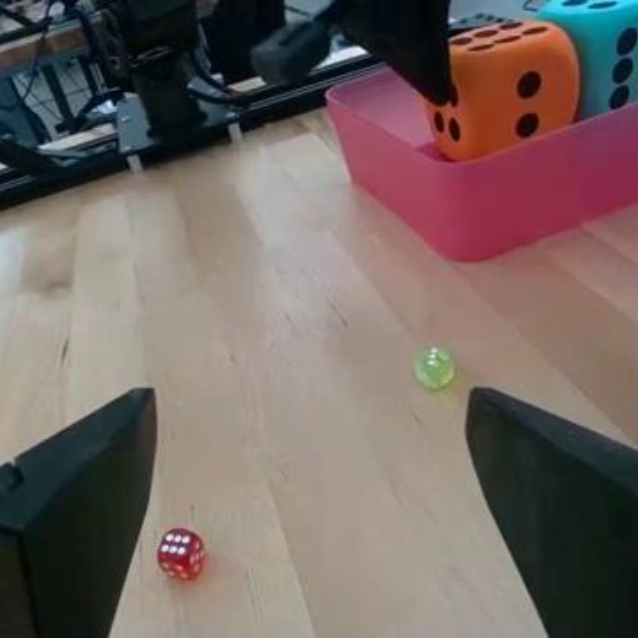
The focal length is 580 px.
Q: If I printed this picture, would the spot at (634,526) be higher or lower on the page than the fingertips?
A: lower
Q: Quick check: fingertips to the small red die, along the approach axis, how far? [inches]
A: 3 inches
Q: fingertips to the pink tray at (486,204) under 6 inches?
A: no
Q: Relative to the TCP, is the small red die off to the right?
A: no
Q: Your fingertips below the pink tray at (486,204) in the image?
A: yes
